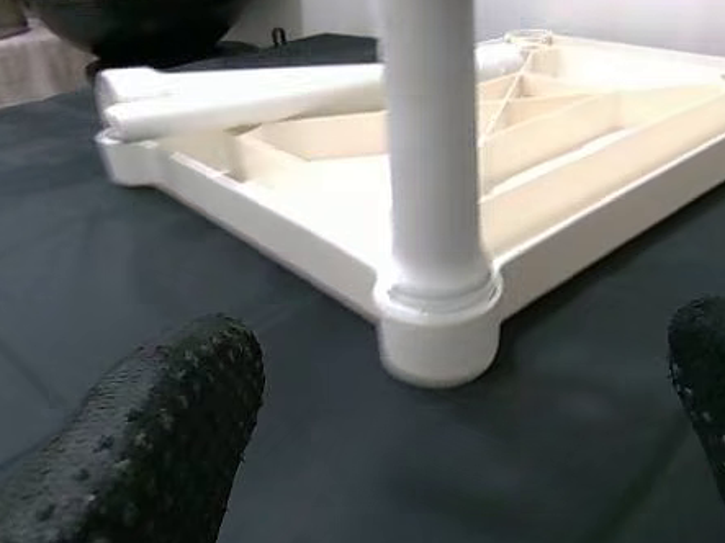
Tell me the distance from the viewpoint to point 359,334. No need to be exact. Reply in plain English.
In this image, the depth of point 359,334 is roughly 0.28 m.
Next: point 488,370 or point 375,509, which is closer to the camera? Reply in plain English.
From the camera's viewpoint, the closer of point 488,370 and point 375,509 is point 375,509.
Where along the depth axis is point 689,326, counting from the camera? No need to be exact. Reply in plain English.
The camera is separated from point 689,326 by 0.09 m.
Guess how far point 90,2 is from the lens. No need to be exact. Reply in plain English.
The camera sees point 90,2 at a depth of 0.84 m.
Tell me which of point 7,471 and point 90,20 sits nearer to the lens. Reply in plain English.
Measured from the camera, the closer of point 7,471 and point 90,20 is point 7,471.
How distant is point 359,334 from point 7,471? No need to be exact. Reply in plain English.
Point 359,334 lies at a distance from point 7,471 of about 0.13 m.
